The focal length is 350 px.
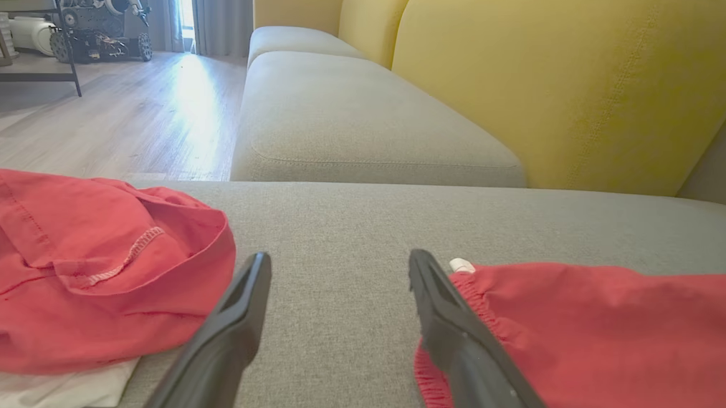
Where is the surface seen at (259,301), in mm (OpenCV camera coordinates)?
(-26, 25, 86)

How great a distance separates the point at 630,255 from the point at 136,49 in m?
3.400

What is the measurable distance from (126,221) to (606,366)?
0.996ft

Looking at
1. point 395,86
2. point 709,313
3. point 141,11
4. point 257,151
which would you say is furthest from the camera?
point 141,11

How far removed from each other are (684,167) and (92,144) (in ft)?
5.898

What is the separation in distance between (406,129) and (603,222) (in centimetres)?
38.4

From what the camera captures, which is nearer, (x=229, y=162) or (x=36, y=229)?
(x=36, y=229)

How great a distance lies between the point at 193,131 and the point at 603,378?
5.635 feet

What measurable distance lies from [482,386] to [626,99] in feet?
2.380

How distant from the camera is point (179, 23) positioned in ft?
10.544

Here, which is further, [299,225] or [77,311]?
[299,225]

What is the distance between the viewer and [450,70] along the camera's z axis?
3.629 ft

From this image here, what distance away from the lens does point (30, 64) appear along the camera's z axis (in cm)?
233.0

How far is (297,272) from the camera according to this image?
263 mm

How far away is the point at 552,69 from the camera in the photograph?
730mm

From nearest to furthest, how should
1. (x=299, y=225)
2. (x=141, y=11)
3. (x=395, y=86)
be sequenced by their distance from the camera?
(x=299, y=225) → (x=395, y=86) → (x=141, y=11)

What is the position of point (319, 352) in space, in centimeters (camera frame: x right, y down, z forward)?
(-2.6, 9.1, 20.5)

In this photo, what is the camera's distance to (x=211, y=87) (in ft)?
7.497

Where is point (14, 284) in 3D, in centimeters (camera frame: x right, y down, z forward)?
(-19.8, 4.5, 17.6)

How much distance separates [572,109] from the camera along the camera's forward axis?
679 mm

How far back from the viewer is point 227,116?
1.839 m

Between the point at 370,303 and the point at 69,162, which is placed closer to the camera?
the point at 370,303

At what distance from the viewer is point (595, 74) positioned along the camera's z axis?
0.640 metres
